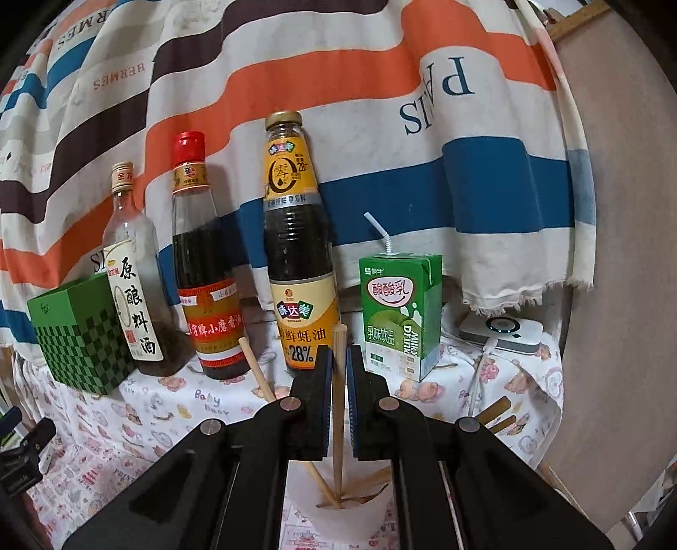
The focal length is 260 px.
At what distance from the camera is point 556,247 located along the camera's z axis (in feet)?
0.568

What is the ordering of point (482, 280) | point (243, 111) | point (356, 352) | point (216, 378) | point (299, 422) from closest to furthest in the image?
point (299, 422) → point (356, 352) → point (482, 280) → point (243, 111) → point (216, 378)

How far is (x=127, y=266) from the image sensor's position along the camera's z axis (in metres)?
0.210

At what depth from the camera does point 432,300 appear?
20.5cm

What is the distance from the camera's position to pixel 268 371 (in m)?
0.259

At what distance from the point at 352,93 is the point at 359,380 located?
24.9 cm

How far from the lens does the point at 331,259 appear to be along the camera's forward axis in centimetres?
22.2

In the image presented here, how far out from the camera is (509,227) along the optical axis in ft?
0.460

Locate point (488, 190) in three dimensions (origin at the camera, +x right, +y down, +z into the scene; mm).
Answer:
(97, -62, 140)

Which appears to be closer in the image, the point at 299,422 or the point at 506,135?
the point at 299,422

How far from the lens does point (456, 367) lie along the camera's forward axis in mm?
224

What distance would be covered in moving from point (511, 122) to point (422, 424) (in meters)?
0.187

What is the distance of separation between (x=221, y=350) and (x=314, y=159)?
0.207 m

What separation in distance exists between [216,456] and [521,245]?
0.631ft

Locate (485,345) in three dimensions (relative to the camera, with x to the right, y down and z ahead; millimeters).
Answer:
(149, 61, 228)

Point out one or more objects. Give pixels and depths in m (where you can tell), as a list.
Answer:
- green milk carton [400,313]: 0.215 m
- wooden chopstick [337,423]
- white cup [368,513]

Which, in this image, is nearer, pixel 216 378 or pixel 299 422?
pixel 299 422

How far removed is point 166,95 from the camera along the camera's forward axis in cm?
19.1
